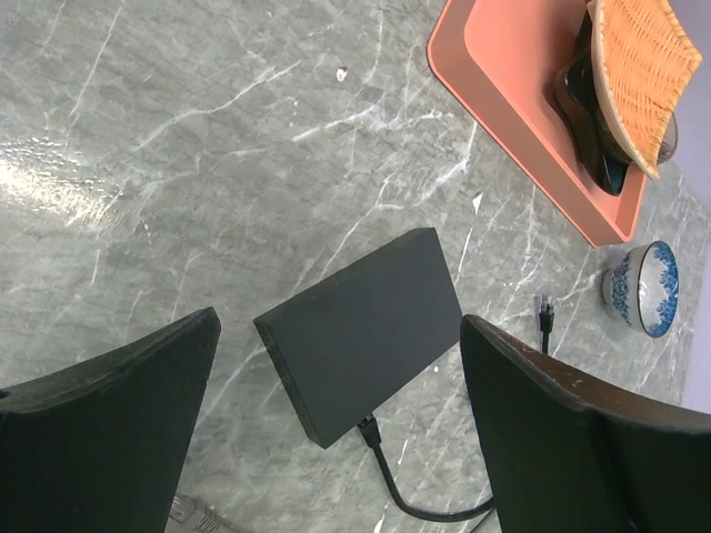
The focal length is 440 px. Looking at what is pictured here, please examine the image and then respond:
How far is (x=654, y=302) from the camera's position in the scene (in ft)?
1.858

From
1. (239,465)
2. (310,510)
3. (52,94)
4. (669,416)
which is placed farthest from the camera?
(310,510)

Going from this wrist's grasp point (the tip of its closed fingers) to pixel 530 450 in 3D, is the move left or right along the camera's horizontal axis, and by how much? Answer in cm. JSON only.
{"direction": "right", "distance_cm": 4.2}

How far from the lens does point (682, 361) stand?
72.3cm

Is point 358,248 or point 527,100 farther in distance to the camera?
point 527,100

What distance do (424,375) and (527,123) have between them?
0.248 meters

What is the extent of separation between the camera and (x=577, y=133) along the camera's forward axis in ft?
1.501

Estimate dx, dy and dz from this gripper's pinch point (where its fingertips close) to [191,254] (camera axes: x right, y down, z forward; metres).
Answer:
(-0.094, -0.027, 0.118)

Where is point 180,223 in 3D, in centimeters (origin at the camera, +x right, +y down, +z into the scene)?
(-10.5, -2.8, 26.3)

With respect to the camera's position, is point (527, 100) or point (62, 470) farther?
point (527, 100)

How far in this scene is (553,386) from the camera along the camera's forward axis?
0.084 m

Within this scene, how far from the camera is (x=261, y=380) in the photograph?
0.966 feet

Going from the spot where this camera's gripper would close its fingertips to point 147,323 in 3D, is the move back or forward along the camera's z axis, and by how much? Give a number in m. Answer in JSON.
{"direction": "forward", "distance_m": 0.104}

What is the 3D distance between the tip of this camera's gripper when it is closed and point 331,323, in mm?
147

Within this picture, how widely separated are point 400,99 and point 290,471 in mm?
302

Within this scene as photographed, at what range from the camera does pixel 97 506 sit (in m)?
0.082

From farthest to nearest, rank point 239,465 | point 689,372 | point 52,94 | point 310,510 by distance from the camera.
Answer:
point 689,372, point 310,510, point 239,465, point 52,94

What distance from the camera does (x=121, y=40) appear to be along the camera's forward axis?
0.797 ft

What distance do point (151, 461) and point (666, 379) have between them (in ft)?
2.638

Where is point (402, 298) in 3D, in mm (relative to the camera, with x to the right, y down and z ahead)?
(37, 22, 331)

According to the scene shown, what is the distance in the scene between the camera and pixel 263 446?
0.296m

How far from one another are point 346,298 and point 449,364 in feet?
0.494

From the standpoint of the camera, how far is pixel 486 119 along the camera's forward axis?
0.411 meters

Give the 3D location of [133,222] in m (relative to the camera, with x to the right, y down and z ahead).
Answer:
(-0.126, -0.027, 0.248)

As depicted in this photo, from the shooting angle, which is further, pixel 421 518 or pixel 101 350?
pixel 421 518

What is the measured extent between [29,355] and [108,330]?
0.037 m
